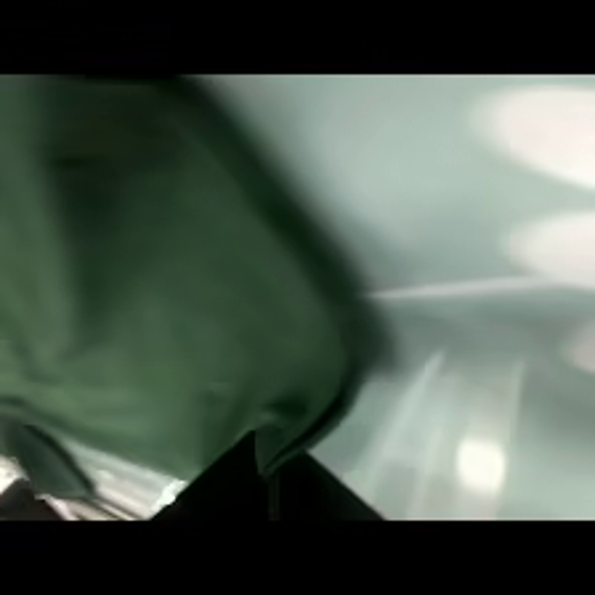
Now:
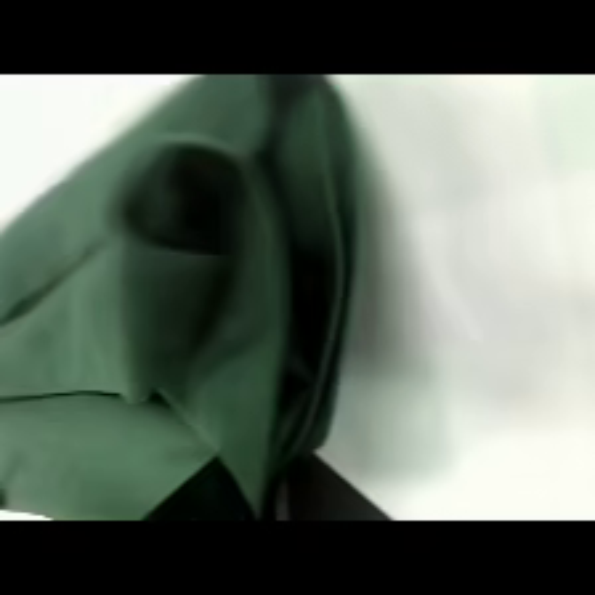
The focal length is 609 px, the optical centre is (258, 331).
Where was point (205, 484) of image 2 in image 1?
on the gripper
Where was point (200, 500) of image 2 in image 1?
on the gripper
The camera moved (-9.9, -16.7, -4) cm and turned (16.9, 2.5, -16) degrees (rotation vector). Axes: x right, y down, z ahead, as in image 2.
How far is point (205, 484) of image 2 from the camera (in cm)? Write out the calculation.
In image 1: it moves with the camera, so can't triangulate
Depth by eye ~ 14.7 cm
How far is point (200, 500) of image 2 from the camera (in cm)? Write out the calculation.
In image 1: it moves with the camera, so can't triangulate
Depth by eye ~ 13.8 cm
